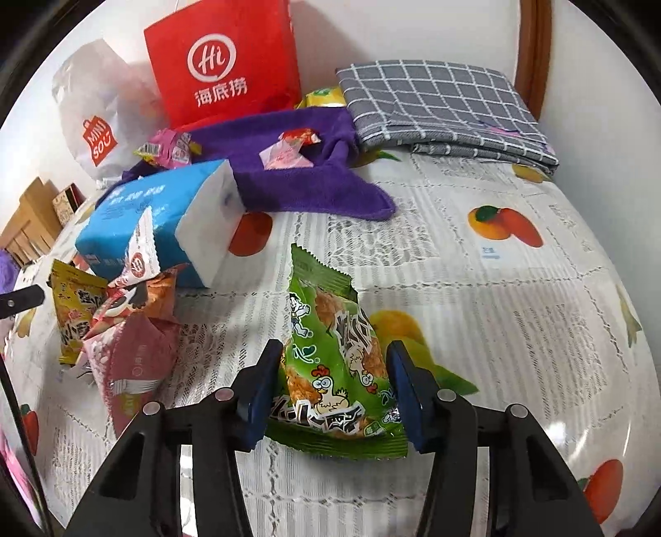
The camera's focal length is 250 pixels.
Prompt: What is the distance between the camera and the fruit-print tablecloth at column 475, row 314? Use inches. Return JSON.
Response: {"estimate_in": 5.5}

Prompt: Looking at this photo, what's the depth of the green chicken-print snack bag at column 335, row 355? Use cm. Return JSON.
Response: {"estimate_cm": 8.9}

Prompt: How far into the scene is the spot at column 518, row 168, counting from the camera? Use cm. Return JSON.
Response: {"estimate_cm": 26.0}

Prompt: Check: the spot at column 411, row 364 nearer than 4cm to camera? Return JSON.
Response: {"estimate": false}

